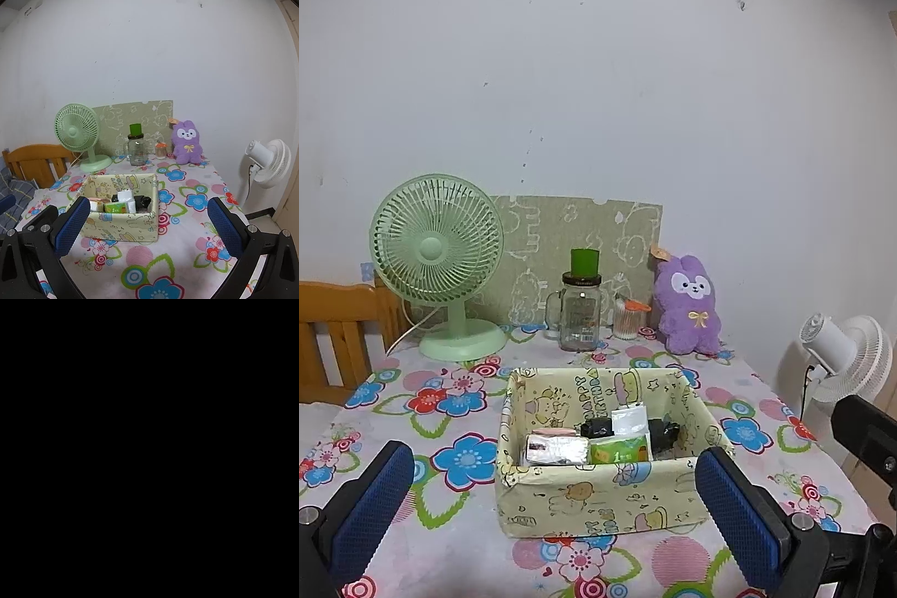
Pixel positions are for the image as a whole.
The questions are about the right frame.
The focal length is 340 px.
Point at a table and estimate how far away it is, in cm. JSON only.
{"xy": [450, 579], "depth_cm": 23.0}
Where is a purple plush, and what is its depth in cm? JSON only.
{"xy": [690, 312], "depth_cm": 62.8}
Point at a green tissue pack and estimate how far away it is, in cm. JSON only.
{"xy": [618, 449], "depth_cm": 28.9}
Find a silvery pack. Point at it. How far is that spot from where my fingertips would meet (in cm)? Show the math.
Where the fingertips would meet: pixel (551, 435), depth ≈ 13.1 cm
Silvery pack: pixel (554, 449), depth ≈ 26.5 cm
Forward = object depth − fingertip depth = 26.5 − 13.1 = 13.4 cm
Right of the fingertips ≈ 0.2 cm
Down from the fingertips ≈ 4.7 cm
Distance = √(forward² + right² + down²) = √(13.4² + 0.2² + 4.7²) = 14.2 cm
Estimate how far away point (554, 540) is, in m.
0.274
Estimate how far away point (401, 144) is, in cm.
58.5
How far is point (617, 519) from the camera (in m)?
0.263
